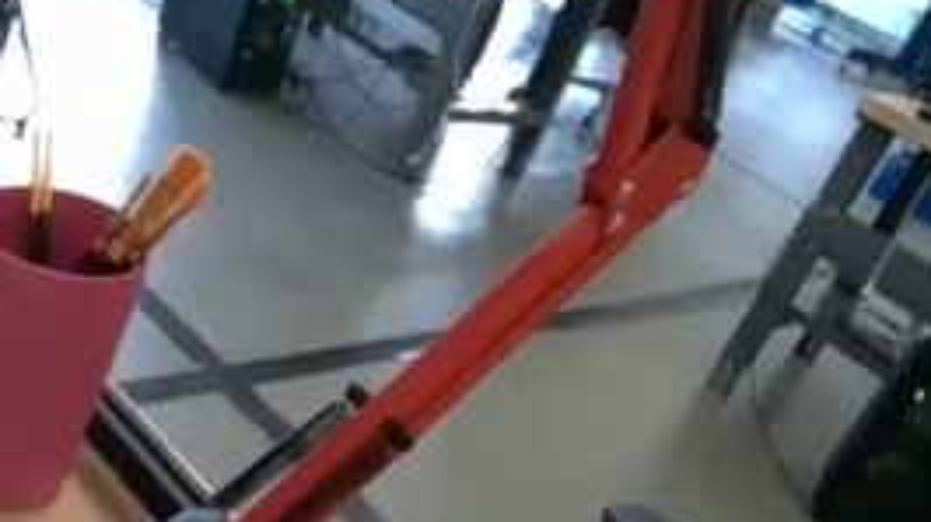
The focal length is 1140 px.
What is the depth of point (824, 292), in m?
3.026
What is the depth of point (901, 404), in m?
2.421
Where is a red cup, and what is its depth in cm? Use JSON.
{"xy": [43, 317], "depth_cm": 45.1}
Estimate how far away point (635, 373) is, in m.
2.915
